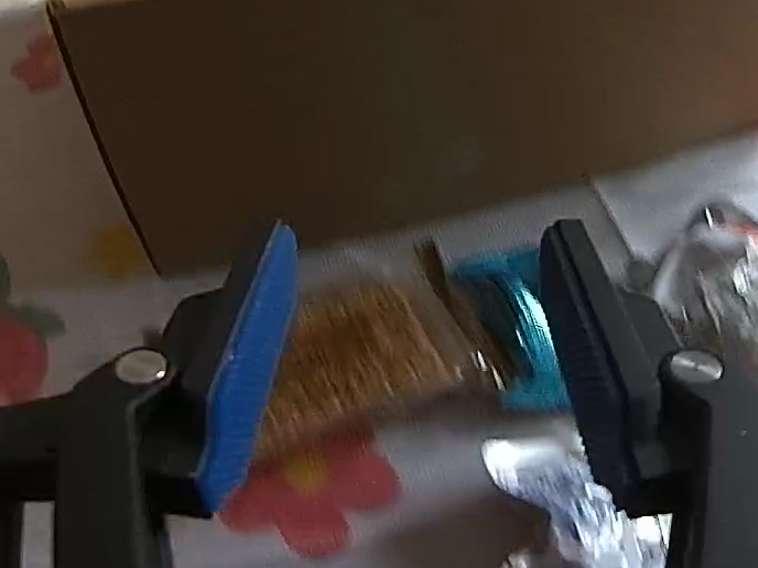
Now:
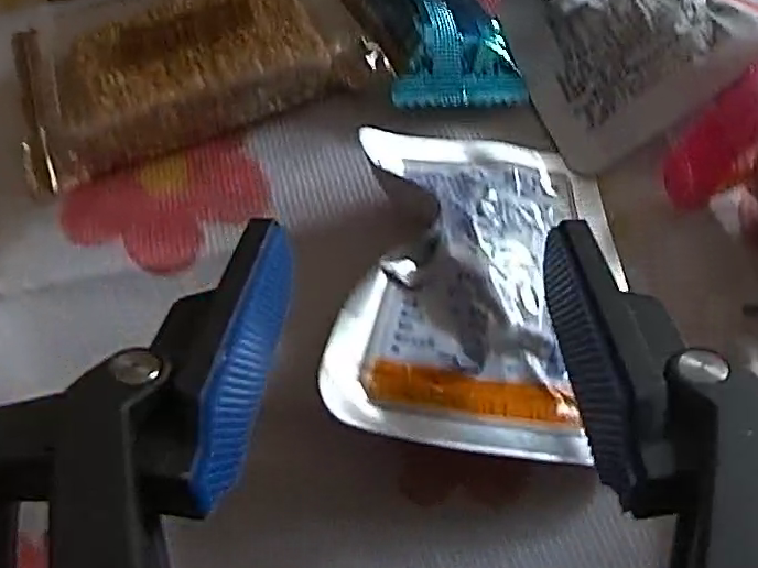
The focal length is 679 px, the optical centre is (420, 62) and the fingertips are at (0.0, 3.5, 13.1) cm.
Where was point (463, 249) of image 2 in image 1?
[570, 549]
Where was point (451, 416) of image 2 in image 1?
out of view
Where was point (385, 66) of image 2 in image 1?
[493, 375]
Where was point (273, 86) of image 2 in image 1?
[400, 402]
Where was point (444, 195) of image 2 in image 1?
[551, 502]
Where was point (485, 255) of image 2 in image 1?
[586, 552]
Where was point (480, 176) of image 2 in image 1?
[578, 475]
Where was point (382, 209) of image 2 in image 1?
[503, 514]
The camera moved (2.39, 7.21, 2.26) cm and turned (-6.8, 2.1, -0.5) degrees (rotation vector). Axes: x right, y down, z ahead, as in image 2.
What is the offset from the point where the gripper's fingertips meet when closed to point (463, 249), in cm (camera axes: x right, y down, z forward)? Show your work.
Same point in image 1: (570, 549)
Lens distortion: too large to triangulate
Depth: about 13.4 cm
Right of the camera = (x - centre x) * depth / focal length = (463 - 420) * 13.4 / 679 = 0.8 cm
Down from the camera = (y - centre y) * depth / focal length = (249 - 62) * 13.4 / 679 = 3.7 cm
From the fingertips = (right, down, depth) - fingertips = (0.8, 3.7, 13.4) - (0.0, 3.5, 13.1) = (0.8, 0.2, 0.3) cm
If I closed now, would that point be between the fingertips? yes
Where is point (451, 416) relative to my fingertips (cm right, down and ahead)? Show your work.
Same point in image 1: out of view, so can't triangulate
Depth: about 11.1 cm
Right of the camera: about 0.6 cm
Down from the camera: about 6.4 cm
From the fingertips = (right, down, depth) - fingertips = (0.6, 6.4, 11.1) - (0.0, 3.5, 13.1) = (0.6, 2.9, -2.0) cm
If I closed now, would that point be between the fingertips? no
